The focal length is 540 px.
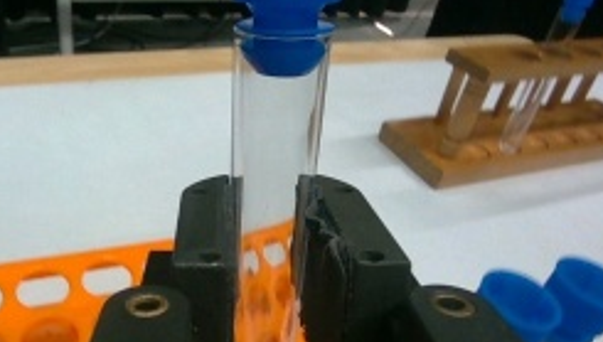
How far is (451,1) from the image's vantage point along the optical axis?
64.21 inches

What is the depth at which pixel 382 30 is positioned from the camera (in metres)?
2.673

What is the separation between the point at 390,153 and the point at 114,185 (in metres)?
0.200

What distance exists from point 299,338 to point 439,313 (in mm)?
29

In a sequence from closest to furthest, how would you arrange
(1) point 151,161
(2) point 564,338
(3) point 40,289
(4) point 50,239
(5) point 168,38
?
(2) point 564,338 < (3) point 40,289 < (4) point 50,239 < (1) point 151,161 < (5) point 168,38

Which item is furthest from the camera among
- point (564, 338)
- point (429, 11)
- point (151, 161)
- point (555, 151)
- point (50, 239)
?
point (429, 11)

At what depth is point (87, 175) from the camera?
1.011 ft

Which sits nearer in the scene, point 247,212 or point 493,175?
point 247,212

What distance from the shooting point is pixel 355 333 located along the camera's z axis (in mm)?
77

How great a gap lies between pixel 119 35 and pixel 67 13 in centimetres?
47.1

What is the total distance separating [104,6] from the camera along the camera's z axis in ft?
6.906

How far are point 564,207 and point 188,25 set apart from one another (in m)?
2.103

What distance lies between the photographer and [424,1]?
2980mm

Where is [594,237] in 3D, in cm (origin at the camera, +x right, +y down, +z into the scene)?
(18.1, 4.3, 36.5)

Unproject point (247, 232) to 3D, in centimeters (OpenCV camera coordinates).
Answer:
(-0.8, 0.9, 8.1)

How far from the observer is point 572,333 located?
0.131 metres

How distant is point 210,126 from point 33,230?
15.8 cm

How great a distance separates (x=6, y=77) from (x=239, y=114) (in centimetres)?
43.1

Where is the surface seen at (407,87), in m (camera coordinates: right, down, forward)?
(0.093, -0.075, 0.514)

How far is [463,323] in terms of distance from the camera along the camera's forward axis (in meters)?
0.071

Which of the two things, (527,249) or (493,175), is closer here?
(527,249)

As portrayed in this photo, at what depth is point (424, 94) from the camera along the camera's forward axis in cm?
50.7

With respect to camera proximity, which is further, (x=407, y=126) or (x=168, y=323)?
(x=407, y=126)
